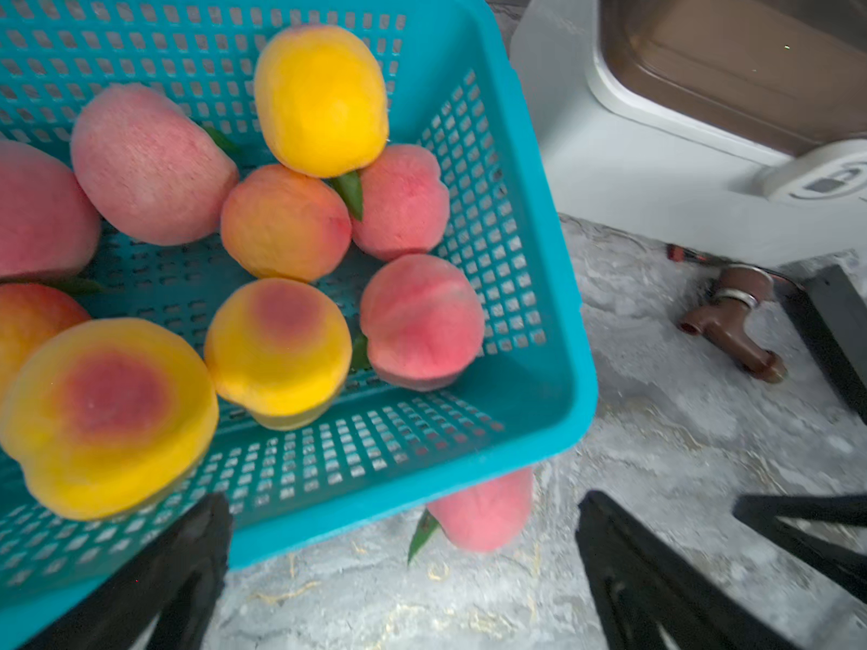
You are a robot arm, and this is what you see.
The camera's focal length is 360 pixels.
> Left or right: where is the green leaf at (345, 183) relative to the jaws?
For the green leaf at (345, 183), it's left.
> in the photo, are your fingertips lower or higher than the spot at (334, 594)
The fingertips are higher in the photo.
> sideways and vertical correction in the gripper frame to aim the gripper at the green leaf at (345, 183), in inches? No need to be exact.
Move the gripper 1 inch to the left and 2 inches up.
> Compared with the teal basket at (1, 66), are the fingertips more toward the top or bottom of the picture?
The fingertips are nearer the bottom of the picture than the teal basket at (1, 66).
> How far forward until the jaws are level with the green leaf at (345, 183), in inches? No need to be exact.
About 7 inches, forward only.
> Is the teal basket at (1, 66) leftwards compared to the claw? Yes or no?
Yes.
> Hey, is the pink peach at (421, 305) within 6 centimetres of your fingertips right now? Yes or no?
No.
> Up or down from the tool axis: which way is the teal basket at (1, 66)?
The gripper should go up.
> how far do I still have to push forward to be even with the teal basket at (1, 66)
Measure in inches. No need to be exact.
Something like 6 inches.
